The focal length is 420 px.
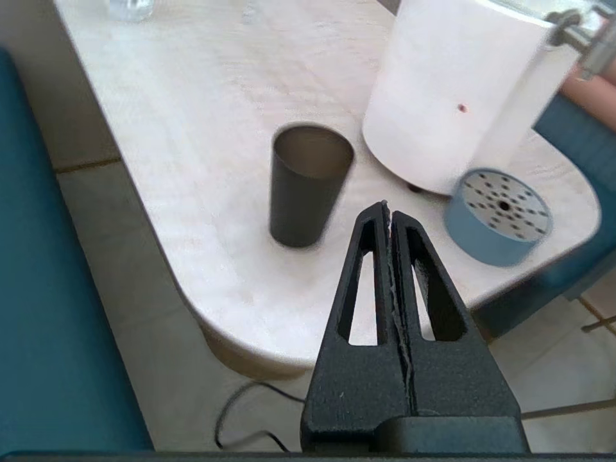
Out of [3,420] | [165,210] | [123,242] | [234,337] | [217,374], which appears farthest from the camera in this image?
[123,242]

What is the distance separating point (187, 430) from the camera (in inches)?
39.21

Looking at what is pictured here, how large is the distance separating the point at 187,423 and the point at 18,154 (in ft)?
2.30

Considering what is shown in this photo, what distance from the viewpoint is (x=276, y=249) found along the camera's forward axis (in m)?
0.46

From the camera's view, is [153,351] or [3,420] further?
[153,351]

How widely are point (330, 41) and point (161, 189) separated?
1.706 feet

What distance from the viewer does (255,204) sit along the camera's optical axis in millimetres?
504

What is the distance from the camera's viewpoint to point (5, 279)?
72.8cm

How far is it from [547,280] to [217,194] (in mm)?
822

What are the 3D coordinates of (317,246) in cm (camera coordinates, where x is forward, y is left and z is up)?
(47.7, -1.3, -1.8)

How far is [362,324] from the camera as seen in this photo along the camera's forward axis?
1.337 ft

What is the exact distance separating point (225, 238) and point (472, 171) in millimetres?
325

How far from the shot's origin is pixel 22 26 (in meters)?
1.20

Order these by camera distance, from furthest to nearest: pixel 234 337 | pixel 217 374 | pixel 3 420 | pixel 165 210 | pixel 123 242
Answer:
pixel 123 242 > pixel 217 374 > pixel 3 420 > pixel 165 210 > pixel 234 337

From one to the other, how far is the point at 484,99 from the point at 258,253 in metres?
0.30

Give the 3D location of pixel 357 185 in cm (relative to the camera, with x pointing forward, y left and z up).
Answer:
(55.8, -6.9, 6.1)

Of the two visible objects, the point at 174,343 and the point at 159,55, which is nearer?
the point at 159,55

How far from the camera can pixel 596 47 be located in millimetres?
366

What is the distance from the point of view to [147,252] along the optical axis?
1.31 metres

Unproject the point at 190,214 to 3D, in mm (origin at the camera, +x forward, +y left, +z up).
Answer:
(478, 129, 18)

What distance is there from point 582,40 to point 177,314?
1.11m

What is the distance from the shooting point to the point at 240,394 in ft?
3.45

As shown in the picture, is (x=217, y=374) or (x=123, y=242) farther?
(x=123, y=242)
